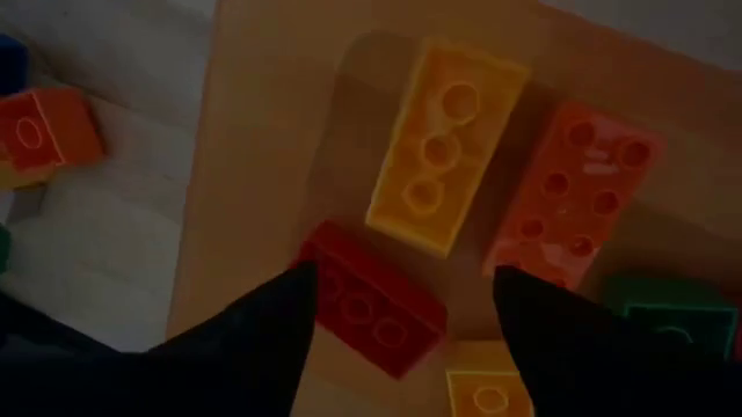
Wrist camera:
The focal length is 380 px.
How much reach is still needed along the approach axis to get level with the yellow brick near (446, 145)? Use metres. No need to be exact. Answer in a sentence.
To be level with the yellow brick near (446, 145), the gripper must still advance 0.03 metres.
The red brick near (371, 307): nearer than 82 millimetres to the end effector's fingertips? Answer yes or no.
Yes
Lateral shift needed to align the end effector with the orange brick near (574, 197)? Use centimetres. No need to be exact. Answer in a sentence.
The side offset from the fingertips to the orange brick near (574, 197) works out to 5 centimetres right.
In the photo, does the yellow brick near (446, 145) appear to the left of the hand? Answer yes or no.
No
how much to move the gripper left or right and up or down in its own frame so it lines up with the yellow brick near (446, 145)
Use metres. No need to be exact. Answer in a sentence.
In gripper coordinates, pointing the fingers straight at the yellow brick near (446, 145) calls for a shift of 0.01 metres right and 0.03 metres up.
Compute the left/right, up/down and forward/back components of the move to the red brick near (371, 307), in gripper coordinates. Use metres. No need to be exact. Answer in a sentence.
The hand-frame displacement from the fingertips to the red brick near (371, 307) is 0.01 metres left, 0.03 metres down and 0.02 metres forward.
